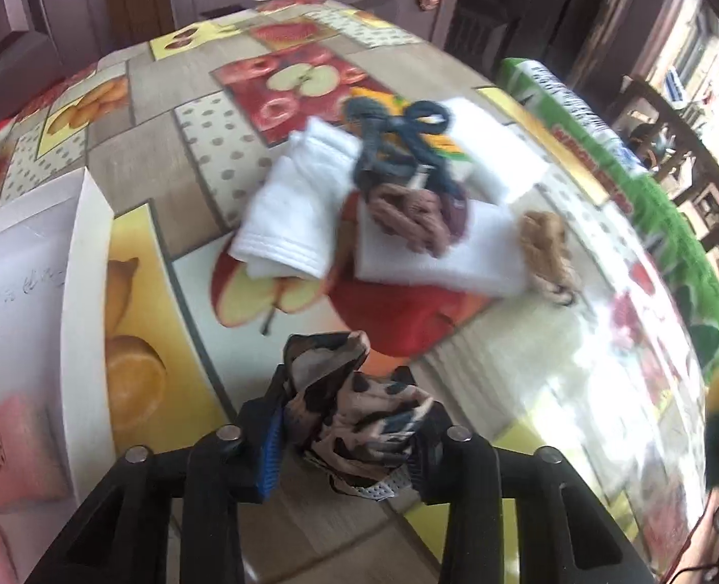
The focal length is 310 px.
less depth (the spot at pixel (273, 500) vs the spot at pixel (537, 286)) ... The spot at pixel (273, 500).
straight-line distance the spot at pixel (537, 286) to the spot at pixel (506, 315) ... 2.5 cm.
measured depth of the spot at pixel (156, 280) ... 13.8 cm.
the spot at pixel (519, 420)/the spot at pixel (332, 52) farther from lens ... The spot at pixel (332, 52).
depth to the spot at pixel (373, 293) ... 15.1 cm.
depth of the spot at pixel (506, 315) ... 15.8 cm.
